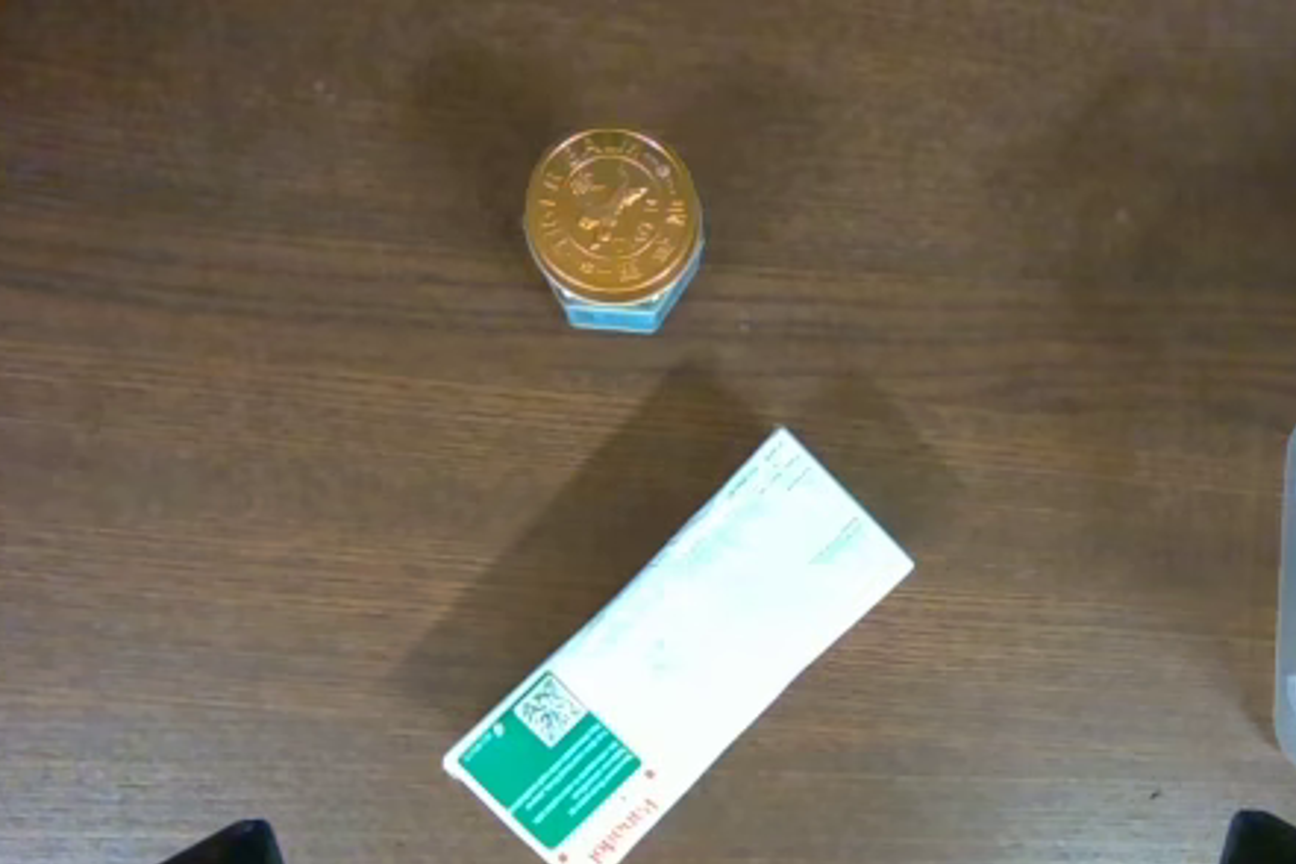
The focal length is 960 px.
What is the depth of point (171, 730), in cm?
25.6
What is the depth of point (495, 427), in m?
0.265
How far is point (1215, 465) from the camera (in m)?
0.289
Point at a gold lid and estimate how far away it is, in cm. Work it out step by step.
Position in the image: (612, 210)
Opposite edges: (527, 216), (700, 216)
Apparent size = 700 - 527 = 173 px
Physical size: about 3.9 cm
Distance from the camera = focal length * physical size / apparent size = 960 * 3.9 / 173 = 21.6 cm
